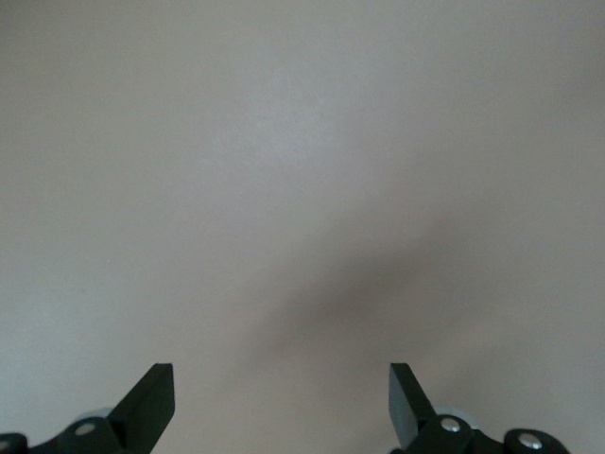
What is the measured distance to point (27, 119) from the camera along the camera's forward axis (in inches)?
14.52

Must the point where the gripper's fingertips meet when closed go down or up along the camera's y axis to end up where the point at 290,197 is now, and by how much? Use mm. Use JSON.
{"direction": "up", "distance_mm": 96}

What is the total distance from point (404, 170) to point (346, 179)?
0.056m

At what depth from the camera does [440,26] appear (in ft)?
1.094

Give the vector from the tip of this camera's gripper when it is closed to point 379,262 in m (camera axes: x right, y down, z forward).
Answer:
(0.085, -0.031, 0.205)

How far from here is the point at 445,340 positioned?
378mm

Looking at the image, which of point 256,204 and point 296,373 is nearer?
point 256,204

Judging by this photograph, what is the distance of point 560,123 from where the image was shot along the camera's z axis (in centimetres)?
34.0

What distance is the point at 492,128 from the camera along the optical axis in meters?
0.344

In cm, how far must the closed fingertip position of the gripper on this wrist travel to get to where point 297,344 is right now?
23.1

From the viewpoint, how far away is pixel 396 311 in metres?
0.376

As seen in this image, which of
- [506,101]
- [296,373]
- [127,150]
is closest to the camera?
[506,101]

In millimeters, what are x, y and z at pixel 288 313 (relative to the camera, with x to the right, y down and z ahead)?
(-17, 86, 383)

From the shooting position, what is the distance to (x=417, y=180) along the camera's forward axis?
0.355m

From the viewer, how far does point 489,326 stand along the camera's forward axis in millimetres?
373

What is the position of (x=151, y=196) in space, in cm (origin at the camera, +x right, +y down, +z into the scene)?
(-15.7, -3.6, 37.4)

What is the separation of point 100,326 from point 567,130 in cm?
51.4

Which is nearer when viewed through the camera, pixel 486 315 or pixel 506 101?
pixel 506 101

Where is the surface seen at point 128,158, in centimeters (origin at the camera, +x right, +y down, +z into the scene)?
(-18.0, -7.4, 36.9)

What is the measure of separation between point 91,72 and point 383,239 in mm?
333

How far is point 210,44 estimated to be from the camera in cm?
34.8

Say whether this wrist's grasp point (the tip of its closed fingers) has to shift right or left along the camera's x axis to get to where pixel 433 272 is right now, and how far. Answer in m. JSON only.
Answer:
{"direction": "right", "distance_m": 0.139}

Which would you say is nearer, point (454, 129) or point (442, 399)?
point (454, 129)

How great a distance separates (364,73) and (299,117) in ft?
0.241

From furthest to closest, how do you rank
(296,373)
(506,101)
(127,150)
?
(296,373), (127,150), (506,101)

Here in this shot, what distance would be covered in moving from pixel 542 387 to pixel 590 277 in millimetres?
124

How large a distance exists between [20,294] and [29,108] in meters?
0.199
